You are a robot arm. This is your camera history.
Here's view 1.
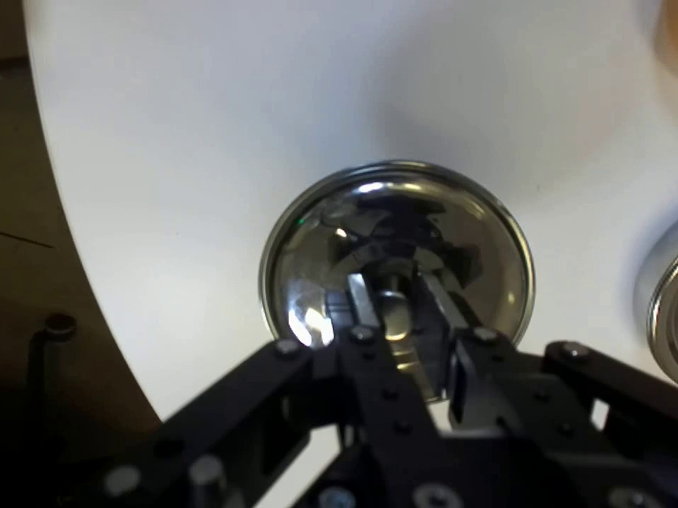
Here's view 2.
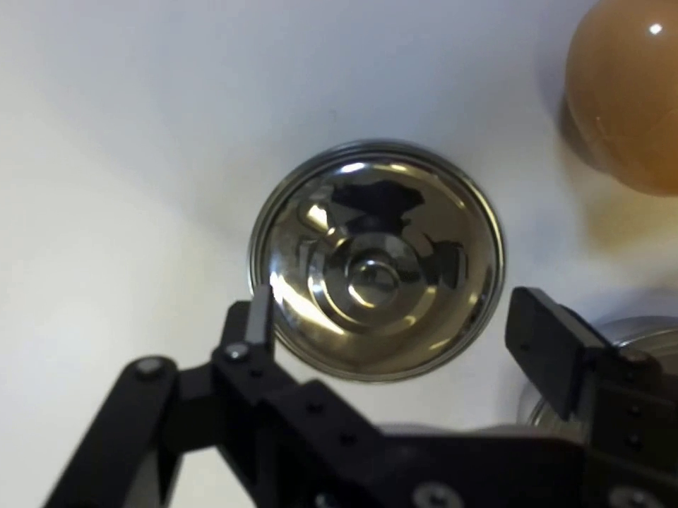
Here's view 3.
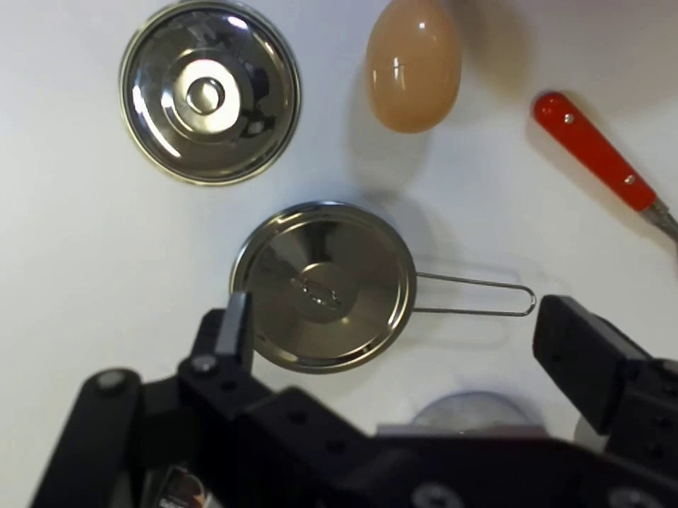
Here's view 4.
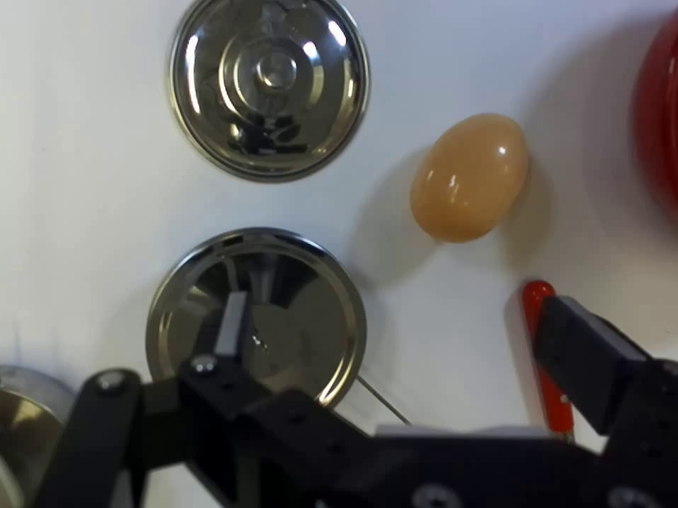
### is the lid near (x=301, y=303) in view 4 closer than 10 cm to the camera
no

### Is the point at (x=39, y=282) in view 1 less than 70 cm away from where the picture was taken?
no

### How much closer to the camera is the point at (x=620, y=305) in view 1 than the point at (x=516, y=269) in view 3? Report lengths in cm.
4.4 cm

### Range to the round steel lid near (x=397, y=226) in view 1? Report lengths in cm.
18.4 cm

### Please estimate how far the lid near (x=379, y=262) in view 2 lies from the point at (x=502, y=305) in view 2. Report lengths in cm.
4.9 cm

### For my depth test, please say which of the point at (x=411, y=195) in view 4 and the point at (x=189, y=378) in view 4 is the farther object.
the point at (x=411, y=195) in view 4

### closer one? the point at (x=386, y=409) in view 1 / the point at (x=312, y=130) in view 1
the point at (x=386, y=409) in view 1

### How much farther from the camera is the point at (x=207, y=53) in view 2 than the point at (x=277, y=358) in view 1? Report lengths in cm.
6.1 cm

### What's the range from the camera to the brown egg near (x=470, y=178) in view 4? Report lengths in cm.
22.6 cm

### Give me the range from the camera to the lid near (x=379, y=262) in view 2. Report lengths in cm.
19.2 cm

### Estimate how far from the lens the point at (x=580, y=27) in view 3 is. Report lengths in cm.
27.0 cm

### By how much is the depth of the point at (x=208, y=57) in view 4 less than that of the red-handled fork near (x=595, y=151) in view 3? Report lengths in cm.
5.3 cm

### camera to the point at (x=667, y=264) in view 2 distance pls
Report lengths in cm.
19.3 cm

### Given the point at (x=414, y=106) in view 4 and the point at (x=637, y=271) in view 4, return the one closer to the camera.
the point at (x=414, y=106) in view 4

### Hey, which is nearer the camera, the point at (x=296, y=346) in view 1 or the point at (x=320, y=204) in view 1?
the point at (x=296, y=346) in view 1

